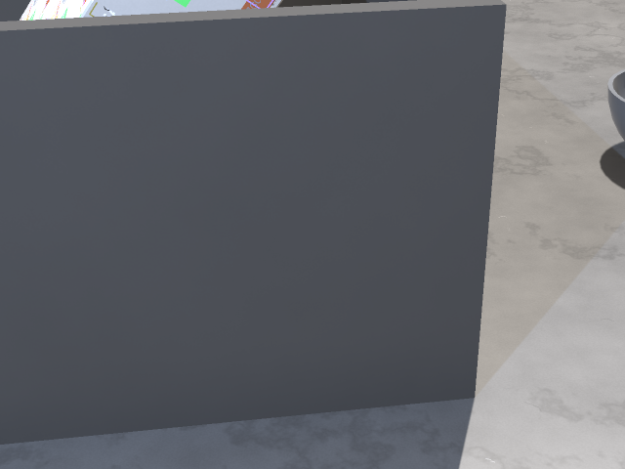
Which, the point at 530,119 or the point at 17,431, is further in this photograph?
the point at 530,119

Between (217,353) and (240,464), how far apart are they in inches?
1.76

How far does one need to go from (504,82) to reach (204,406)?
487 mm

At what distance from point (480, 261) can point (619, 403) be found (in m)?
0.093

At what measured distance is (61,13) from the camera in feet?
1.249

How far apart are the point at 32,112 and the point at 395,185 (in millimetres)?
132

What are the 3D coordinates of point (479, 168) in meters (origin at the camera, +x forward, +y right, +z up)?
(0.337, 0.063, 0.025)

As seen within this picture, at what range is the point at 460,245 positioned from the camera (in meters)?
0.351

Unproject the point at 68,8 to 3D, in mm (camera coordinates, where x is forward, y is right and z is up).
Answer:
(366, -100, 93)

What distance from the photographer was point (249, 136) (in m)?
0.319

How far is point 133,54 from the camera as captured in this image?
0.985 feet

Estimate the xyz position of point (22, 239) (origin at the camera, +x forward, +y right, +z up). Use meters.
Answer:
(0.326, -0.106, -0.002)

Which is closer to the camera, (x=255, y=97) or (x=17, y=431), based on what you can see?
(x=255, y=97)

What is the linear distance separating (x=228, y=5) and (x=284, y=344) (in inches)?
5.30

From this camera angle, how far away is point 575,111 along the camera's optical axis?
0.697 metres

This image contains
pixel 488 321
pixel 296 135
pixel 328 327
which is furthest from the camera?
pixel 488 321

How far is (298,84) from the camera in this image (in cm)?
31.2

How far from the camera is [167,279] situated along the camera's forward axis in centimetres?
34.2

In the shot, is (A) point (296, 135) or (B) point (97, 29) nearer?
(B) point (97, 29)

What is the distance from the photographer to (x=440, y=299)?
362 mm

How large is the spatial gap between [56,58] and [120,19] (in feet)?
0.083

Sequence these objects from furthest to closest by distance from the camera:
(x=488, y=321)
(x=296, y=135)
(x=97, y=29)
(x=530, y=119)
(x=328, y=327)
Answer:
(x=530, y=119) > (x=488, y=321) > (x=328, y=327) > (x=296, y=135) > (x=97, y=29)

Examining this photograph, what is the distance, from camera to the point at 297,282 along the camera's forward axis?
1.147ft
